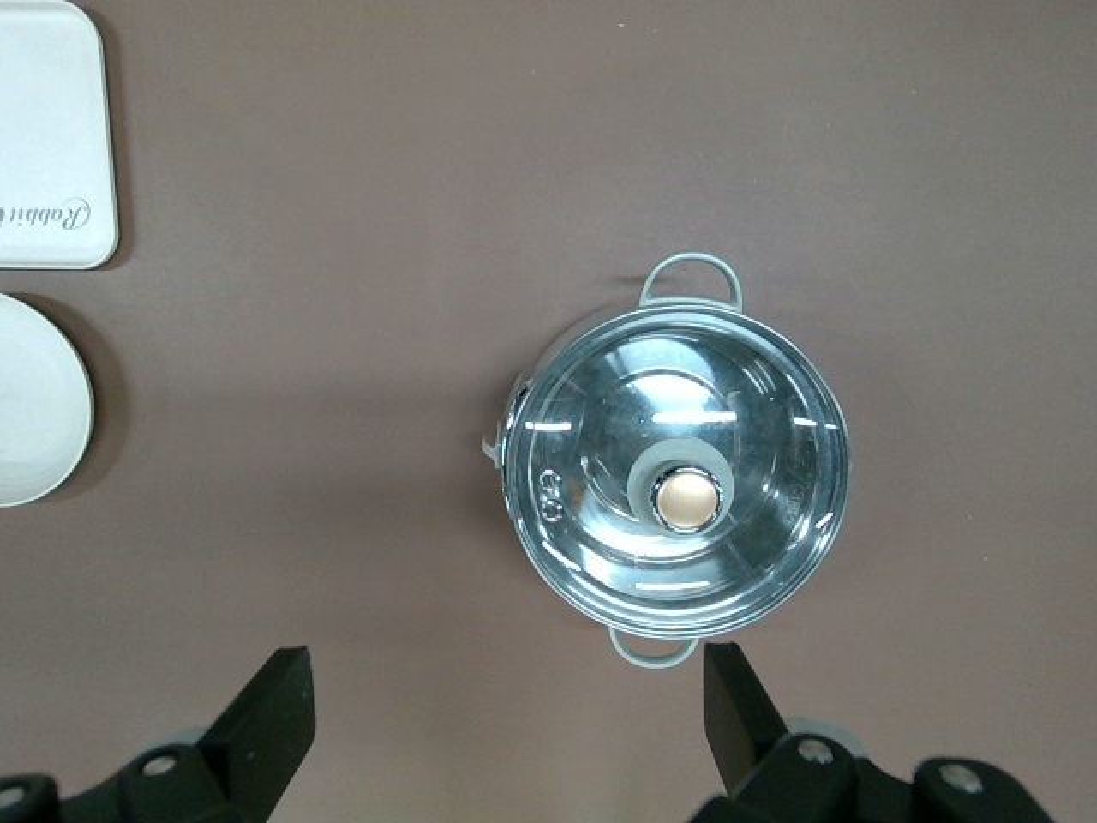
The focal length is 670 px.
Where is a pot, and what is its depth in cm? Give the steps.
Location: (669, 450)
Opposite edges: (537, 570), (810, 365)
Apparent size = √((810 − 537)² + (570 − 365)²) = 341 px
True size ≈ 24.7 cm
Depth = focal length × true size / apparent size = 670 × 24.7 / 341 = 48.5 cm
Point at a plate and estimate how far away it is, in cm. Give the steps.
Location: (47, 403)
Opposite edges: (47, 319), (47, 492)
Apparent size = 492 − 319 = 173 px
True size ≈ 16.0 cm
Depth = focal length × true size / apparent size = 670 × 16.0 / 173 = 62.0 cm
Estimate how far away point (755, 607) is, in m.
0.49
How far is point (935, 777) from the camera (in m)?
0.10
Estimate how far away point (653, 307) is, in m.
0.48
